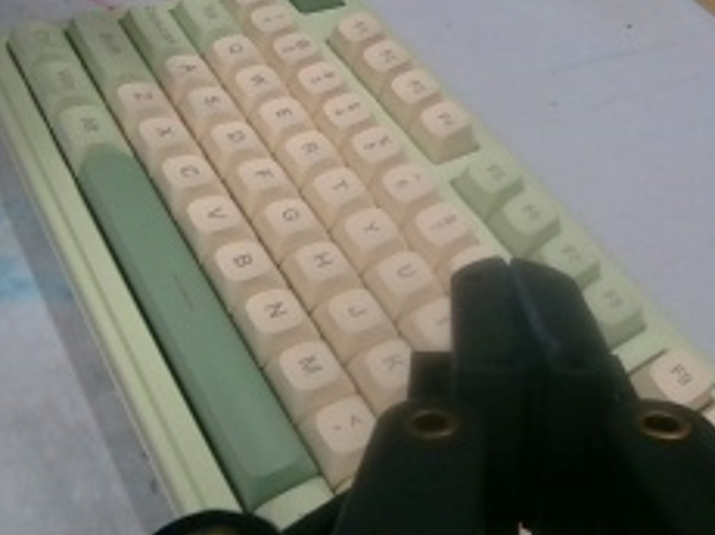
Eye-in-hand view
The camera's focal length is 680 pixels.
Q1. If something struck the spacebar on its left as seen in the photo, would the spacebar move toward the edge or the middle of the frame?
Options: the edge | the middle
A1. the middle

Q2. If you ran np.fliplr on the photo, which side would the spacebar appear on, left or right?
Options: left | right
A2. right

